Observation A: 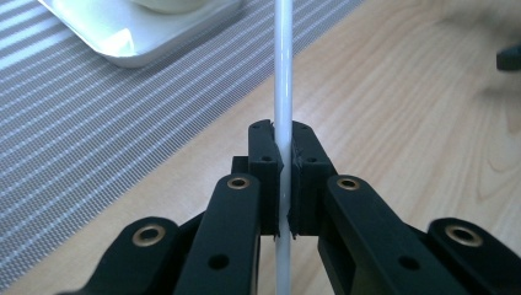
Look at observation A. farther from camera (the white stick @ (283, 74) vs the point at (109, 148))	point at (109, 148)
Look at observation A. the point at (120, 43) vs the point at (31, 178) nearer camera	point at (31, 178)
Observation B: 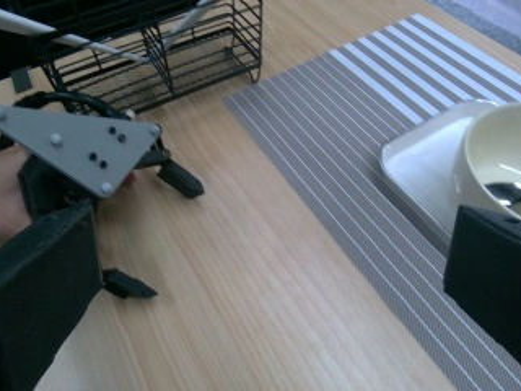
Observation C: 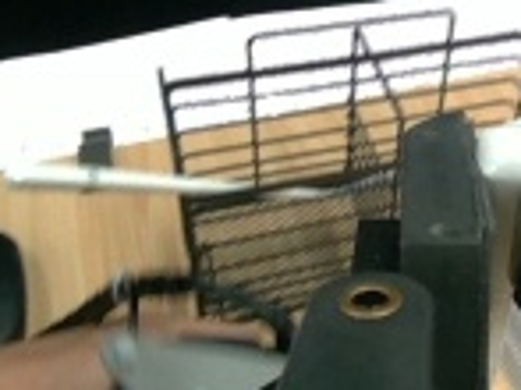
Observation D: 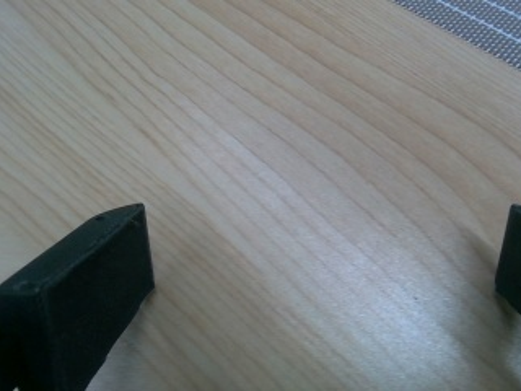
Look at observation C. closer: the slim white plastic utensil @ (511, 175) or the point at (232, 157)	slim white plastic utensil @ (511, 175)
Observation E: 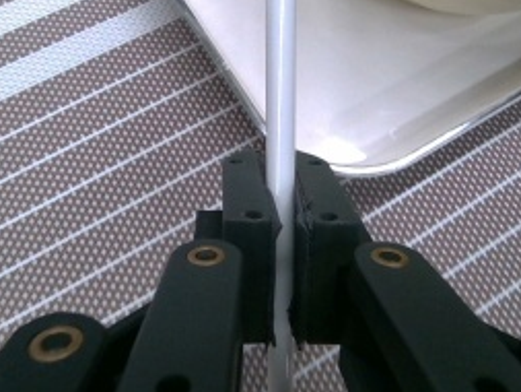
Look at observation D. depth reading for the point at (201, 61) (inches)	5.4
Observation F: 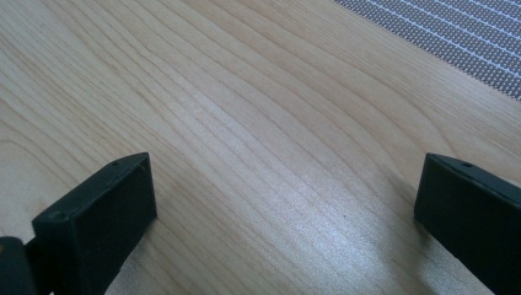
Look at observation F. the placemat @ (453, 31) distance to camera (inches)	5.3
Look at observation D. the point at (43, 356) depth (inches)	2.3
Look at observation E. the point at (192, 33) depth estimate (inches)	5.8
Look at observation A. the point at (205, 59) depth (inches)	8.7
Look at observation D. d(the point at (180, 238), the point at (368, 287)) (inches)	2.2
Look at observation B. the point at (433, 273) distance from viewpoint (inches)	11.2
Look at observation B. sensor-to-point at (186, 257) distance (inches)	11.5
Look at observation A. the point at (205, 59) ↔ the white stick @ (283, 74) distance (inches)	6.1
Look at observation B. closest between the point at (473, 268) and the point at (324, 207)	point at (473, 268)
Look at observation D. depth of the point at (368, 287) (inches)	3.7
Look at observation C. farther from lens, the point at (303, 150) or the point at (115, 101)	point at (115, 101)
